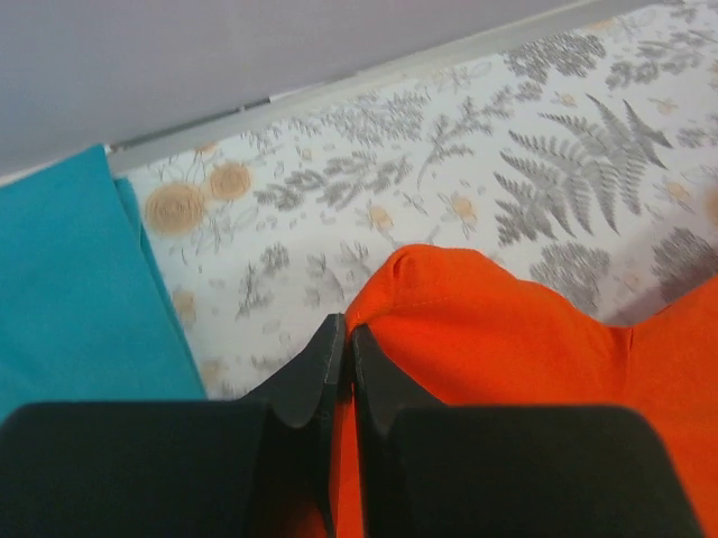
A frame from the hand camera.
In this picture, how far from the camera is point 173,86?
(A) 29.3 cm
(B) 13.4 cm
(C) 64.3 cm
(A) 29.3 cm
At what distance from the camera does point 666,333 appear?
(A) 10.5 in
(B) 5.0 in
(A) 10.5 in
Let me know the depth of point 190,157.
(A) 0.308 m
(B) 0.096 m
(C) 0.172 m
(A) 0.308 m
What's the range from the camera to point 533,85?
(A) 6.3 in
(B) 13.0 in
(B) 13.0 in
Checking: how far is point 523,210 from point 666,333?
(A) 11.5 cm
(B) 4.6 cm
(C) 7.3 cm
(A) 11.5 cm
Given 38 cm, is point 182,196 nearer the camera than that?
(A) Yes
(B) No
(A) Yes
